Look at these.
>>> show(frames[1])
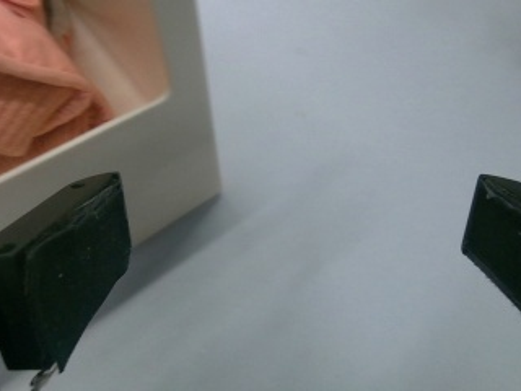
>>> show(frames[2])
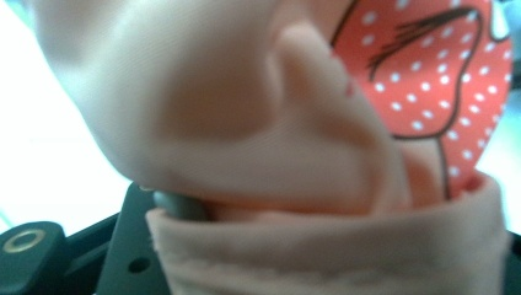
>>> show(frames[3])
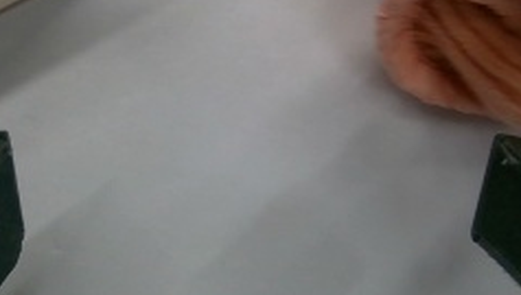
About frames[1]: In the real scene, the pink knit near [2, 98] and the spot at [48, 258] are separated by 11.5 cm, point to point.
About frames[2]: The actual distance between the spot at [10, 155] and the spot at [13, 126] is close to 1.8 cm.
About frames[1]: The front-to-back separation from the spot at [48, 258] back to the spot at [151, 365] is 10.4 cm.
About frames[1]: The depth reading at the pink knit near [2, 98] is 14.5 cm.
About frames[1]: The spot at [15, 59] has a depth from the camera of 14.8 cm.
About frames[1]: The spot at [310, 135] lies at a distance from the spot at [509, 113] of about 15.6 cm.
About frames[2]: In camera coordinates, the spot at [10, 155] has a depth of 16.2 cm.
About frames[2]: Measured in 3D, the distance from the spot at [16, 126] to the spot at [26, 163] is 2.5 cm.
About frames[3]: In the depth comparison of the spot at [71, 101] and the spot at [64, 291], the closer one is the spot at [64, 291].
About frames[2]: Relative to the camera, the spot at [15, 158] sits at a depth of 16.2 cm.
